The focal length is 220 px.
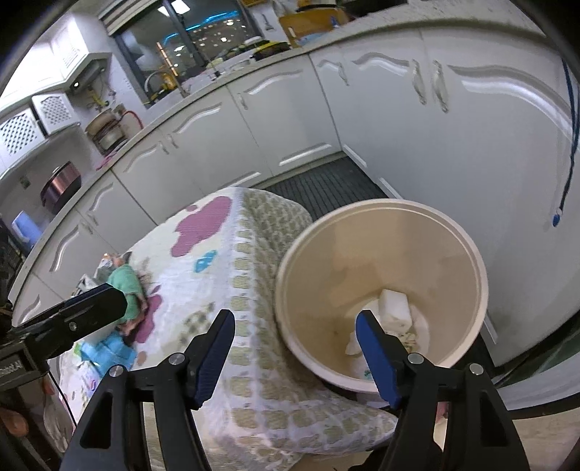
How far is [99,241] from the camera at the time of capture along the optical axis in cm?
86.6

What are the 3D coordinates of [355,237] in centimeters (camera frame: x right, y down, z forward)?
(10.4, -3.4, 35.6)

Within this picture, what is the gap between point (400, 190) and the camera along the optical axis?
2.336 feet

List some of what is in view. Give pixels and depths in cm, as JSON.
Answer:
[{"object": "blue packet", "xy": [109, 350], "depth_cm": 19.6}, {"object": "dark ribbed floor mat", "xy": [326, 185], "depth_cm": 116.8}, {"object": "cream trash bin", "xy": [384, 290], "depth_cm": 44.2}]

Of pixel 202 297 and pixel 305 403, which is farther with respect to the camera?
pixel 202 297

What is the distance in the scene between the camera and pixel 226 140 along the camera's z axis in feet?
3.67

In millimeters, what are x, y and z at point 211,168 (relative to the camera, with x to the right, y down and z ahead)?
(-488, -544, 1224)

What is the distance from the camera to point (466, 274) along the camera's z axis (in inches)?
8.75

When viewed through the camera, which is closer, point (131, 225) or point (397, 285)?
point (397, 285)

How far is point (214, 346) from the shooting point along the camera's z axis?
86 millimetres

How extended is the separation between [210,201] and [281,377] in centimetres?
31.3

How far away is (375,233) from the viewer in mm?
351

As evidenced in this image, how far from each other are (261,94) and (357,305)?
3.713ft

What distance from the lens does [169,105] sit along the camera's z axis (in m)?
1.24

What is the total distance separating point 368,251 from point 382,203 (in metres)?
0.10

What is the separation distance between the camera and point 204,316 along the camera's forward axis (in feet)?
0.69

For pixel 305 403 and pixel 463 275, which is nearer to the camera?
pixel 305 403

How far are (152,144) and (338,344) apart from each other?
137.8cm
